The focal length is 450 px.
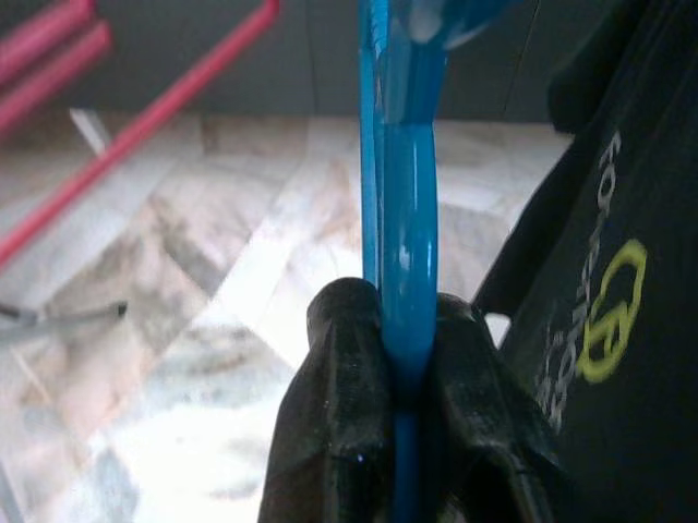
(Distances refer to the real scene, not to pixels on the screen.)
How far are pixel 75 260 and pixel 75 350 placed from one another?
0.217m

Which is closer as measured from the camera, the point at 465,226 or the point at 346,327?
the point at 346,327

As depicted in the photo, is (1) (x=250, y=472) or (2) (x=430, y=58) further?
(1) (x=250, y=472)

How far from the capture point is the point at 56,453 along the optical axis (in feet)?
2.438

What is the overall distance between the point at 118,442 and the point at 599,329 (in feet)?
2.600

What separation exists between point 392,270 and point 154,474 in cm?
80.8

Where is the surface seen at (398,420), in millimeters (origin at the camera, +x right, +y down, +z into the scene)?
(7, 25, 70)

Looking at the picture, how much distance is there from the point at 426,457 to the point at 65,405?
920 millimetres

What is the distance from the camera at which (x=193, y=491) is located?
700mm

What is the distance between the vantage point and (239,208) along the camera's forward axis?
1.025 m

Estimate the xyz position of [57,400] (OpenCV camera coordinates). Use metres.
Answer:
(-0.532, 0.252, 0.793)

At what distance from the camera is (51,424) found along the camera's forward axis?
0.769 metres

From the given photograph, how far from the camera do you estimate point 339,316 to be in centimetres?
7.5

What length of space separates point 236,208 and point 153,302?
0.279 m

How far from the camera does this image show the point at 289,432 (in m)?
0.061

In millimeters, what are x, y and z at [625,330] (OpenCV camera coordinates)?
(125, 32, 201)

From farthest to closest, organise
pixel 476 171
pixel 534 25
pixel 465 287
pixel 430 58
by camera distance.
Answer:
pixel 476 171, pixel 465 287, pixel 534 25, pixel 430 58

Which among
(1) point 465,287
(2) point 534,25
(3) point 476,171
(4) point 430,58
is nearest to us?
(4) point 430,58

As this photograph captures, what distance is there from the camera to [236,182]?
1073 mm

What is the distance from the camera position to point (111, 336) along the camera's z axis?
856 millimetres

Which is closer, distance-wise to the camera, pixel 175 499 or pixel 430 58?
pixel 430 58

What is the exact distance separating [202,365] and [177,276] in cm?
21.5

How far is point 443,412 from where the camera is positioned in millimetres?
60
